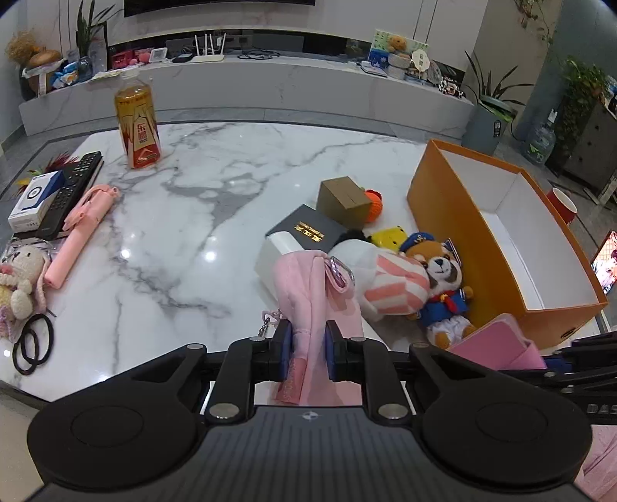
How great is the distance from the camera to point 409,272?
0.230 meters

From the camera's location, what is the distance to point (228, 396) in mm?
64

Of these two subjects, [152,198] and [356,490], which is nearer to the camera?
[356,490]

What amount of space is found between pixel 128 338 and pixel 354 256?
230 mm

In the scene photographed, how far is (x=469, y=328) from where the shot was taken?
0.240 meters

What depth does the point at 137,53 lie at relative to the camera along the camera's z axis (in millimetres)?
854

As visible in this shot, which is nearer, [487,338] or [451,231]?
[487,338]

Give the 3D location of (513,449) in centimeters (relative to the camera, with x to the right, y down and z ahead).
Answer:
(4.1, 4.0, 3.6)

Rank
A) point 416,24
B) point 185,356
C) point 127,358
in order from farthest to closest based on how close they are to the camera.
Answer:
point 416,24 → point 127,358 → point 185,356

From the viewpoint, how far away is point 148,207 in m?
0.340

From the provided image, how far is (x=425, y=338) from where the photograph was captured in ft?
0.912

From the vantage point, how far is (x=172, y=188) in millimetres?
372

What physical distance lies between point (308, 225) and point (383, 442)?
0.290m

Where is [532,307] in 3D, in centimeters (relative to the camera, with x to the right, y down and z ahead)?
(32.2, 7.5, 31.6)

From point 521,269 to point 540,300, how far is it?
0.207ft

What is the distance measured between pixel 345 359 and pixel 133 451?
0.250 ft

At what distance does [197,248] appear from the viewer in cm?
31.3

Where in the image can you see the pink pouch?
(309,293)
